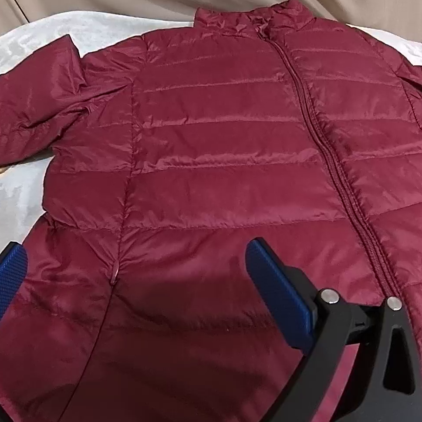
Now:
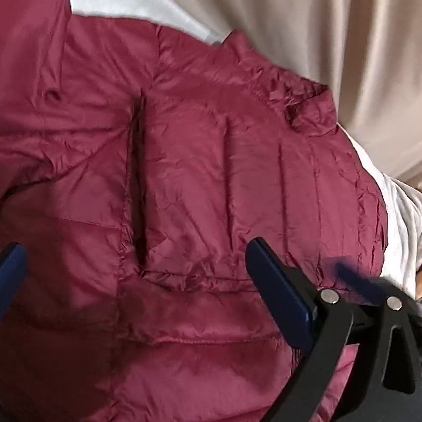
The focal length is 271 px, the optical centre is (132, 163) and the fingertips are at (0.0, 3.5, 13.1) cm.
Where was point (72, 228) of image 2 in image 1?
[102, 129]
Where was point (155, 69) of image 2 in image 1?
[146, 56]
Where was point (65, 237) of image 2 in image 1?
[98, 132]
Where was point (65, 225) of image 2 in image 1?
[98, 130]
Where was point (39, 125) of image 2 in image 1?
[79, 99]
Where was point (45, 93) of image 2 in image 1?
[78, 86]
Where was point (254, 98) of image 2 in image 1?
[224, 37]
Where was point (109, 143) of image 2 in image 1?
[120, 93]
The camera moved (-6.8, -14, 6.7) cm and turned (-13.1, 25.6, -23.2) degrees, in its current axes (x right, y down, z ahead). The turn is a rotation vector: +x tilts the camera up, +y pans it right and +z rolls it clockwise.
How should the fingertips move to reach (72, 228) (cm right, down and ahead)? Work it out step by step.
Same point in image 1: (102, 129)
Lens distortion: small
Without the rotation = (102, 129) rotated by (13.1, -25.6, 23.2) degrees = (-5, 13)
Parallax in y = 13 − 228 = -215 px
Pixels from centre = 13 − 163 = -150 px
Depth = (focal length × move down − pixels from centre × move ahead) ÷ parallax = (271 × (-14) − (-150) × 6.7) ÷ (-215) = (-3794 − (-1005)) ÷ (-215) = -2789 ÷ (-215) = 13.0 cm
Right of the camera = (x − centre x) × depth ÷ focal length = (72 − 132) × 13.0 ÷ 271 = -2.9 cm
Down from the camera = (y − centre y) × depth ÷ focal length = (228 − 163) × 13.0 ÷ 271 = 3.1 cm
Offset = (right, down, depth) − fingertips = (-2.9, 3.1, 13.0) − (0.0, 3.5, 13.1) = (-2.9, -0.4, -0.1) cm
Between the fingers? maybe
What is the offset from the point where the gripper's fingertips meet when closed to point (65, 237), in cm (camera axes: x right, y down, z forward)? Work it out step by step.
Same point in image 1: (98, 132)
Lens distortion: small
Without the rotation = (98, 132) rotated by (13.1, -25.6, 23.2) degrees = (-11, 14)
Parallax in y = 14 − 237 = -223 px
Pixels from centre = 14 − 163 = -149 px
Depth = (focal length × move down − pixels from centre × move ahead) ÷ parallax = (271 × (-14) − (-149) × 6.7) ÷ (-223) = (-3794 − (-998.3)) ÷ (-223) = -2795.7 ÷ (-223) = 12.5 cm
Right of the camera ≈ -3.3 cm
Down from the camera ≈ 3.6 cm
Offset = (right, down, depth) − fingertips = (-3.3, 3.6, 12.5) − (0.0, 3.5, 13.1) = (-3.3, 0.1, -0.6) cm
Between the fingers? maybe
